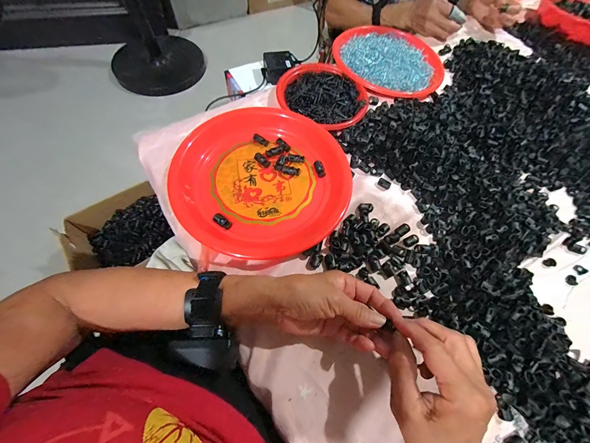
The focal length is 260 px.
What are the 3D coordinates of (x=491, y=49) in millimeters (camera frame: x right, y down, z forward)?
(412, -361, 544)

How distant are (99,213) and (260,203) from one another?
0.607 m

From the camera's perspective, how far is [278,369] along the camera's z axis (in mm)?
294

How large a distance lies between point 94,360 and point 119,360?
0.027 m

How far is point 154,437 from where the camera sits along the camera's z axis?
18.6 centimetres

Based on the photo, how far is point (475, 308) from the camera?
1.050 ft

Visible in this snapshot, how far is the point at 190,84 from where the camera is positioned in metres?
1.150

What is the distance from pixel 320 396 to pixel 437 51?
708 mm

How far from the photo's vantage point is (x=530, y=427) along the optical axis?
28.4cm

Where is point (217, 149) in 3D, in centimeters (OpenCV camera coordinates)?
(-12.3, -11.3, 41.1)

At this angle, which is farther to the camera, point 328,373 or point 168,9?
point 168,9

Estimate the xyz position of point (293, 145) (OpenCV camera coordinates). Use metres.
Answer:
(-0.003, -0.124, 0.425)

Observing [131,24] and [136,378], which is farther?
[131,24]

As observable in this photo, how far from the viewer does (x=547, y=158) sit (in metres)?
0.440

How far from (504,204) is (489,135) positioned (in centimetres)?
14.0

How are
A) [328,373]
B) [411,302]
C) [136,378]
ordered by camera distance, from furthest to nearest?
[411,302] > [328,373] > [136,378]

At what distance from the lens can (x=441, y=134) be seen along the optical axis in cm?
41.6

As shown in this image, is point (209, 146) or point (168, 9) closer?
point (209, 146)

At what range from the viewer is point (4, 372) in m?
0.192

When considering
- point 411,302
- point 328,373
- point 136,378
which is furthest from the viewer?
point 411,302

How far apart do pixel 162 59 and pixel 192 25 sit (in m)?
0.230

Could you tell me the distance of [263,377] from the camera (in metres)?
0.290

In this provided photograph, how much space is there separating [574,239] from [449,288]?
237 mm
